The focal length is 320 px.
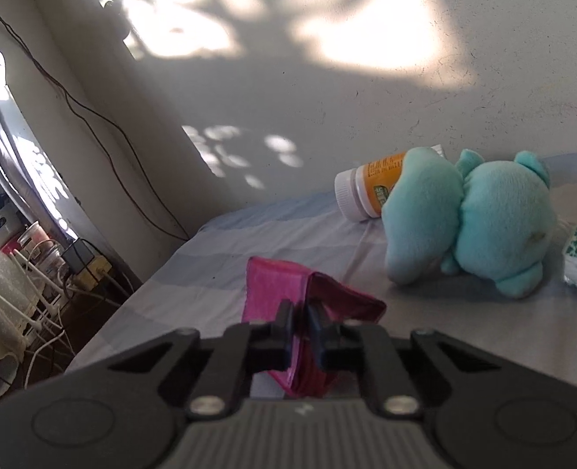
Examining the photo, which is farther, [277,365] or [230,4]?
[230,4]

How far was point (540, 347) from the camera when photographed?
12.1 centimetres

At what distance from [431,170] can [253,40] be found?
0.272 meters

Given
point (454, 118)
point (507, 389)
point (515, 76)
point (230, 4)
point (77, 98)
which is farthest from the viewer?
point (77, 98)

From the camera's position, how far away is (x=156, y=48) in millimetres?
406

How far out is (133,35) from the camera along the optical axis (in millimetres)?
408

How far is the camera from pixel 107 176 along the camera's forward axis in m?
0.617

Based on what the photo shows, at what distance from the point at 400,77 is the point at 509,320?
246 millimetres

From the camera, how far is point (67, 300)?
578 millimetres

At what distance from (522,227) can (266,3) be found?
0.326 meters

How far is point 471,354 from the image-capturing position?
72 millimetres

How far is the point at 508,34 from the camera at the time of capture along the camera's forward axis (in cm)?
19.6

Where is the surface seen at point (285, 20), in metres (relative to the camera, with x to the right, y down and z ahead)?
(-0.006, -0.228, 0.299)

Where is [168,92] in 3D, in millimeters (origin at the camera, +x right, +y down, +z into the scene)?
(-191, -221, 459)

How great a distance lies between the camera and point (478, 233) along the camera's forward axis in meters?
0.159

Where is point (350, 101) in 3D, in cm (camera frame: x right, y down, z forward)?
(6.6, -14.5, 33.2)

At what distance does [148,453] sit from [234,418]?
18 mm

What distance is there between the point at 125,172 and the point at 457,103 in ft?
2.066

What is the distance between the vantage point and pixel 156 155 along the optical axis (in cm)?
58.7

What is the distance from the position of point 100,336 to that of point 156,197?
0.334m

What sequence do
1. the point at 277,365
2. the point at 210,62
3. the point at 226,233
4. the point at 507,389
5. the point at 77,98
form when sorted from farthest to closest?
the point at 77,98, the point at 226,233, the point at 210,62, the point at 277,365, the point at 507,389

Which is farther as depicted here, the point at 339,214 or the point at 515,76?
the point at 339,214

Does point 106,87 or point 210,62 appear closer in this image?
point 210,62
